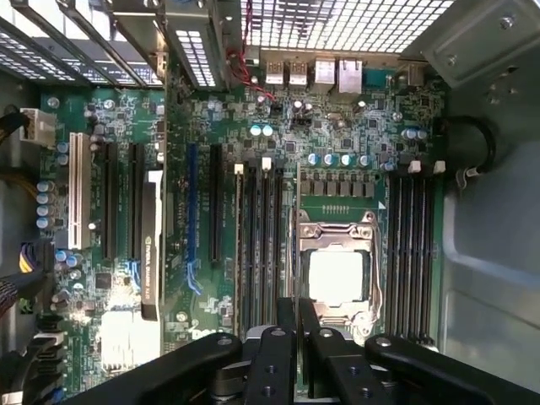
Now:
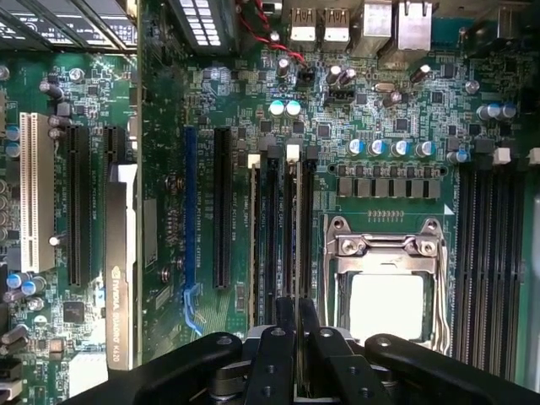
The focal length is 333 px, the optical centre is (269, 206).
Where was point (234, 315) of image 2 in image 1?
[223, 283]
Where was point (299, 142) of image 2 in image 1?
[272, 155]
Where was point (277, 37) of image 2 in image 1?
[255, 80]
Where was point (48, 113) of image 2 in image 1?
[88, 132]
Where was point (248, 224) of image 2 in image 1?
[234, 214]
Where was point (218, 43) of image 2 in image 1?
[214, 84]
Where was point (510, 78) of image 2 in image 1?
[425, 110]
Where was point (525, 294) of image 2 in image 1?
[437, 267]
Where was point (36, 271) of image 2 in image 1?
[79, 248]
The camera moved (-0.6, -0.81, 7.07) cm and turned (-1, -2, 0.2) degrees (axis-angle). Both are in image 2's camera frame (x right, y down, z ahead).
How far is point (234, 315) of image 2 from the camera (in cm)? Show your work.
Same point in image 1: (223, 283)
Lens distortion: small
Corrected for the turn = (223, 283) rotated by (1, 2, -0.2) degrees = (235, 277)
Disparity in y = 277 - 315 = -38 px
Pixels from centre = 277 - 206 = 71 px
Depth = (focal length * move down - pixels from centre * move ahead) / disparity = (333 * (-0.81) - 71 * 7.07) / (-38) = (-269.73 - 501.97) / (-38) = -771.7 / (-38) = 20.3 cm
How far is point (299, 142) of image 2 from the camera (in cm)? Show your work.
Same point in image 1: (272, 155)
Lens distortion: small
Corrected for the turn = (272, 155) rotated by (1, 2, -0.2) degrees = (283, 149)
Disparity in x = 283 - 299 = -16 px
Pixels from centre = 283 - 269 = 14 px
Depth = (focal length * move right - pixels from centre * move ahead) / disparity = (333 * (-0.6) - 14 * 7.07) / (-16) = (-199.8 - 98.98) / (-16) = -298.78 / (-16) = 18.7 cm
